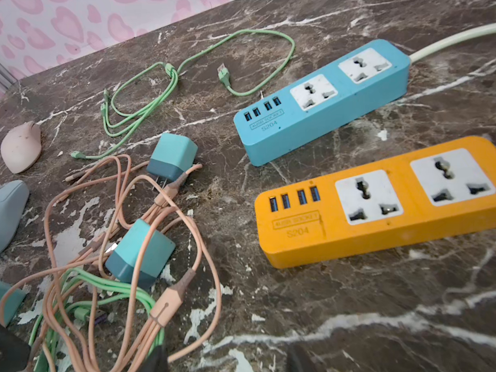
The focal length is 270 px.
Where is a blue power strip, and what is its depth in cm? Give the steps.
Location: (363, 81)
Endpoints: (242, 142), (408, 57)
Size in the image = √((408 - 242)² + (142 - 57)²) = 186 px
Actual size ≈ 15.9 cm
Distance from the camera = focal length · actual size / size in the image = 270 · 15.9 / 186 = 23.1 cm
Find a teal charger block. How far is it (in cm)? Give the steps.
Location: (175, 152)
Endpoints: (164, 178), (181, 135)
Size in the image = √((181 - 164)² + (178 - 135)²) = 46 px
Actual size ≈ 4.7 cm
Distance from the camera = focal length · actual size / size in the image = 270 · 4.7 / 46 = 27.6 cm
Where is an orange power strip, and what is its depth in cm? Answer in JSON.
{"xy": [449, 189], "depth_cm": 16.9}
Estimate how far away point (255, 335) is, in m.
0.194
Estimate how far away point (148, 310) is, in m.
0.197
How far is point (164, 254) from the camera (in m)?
0.242
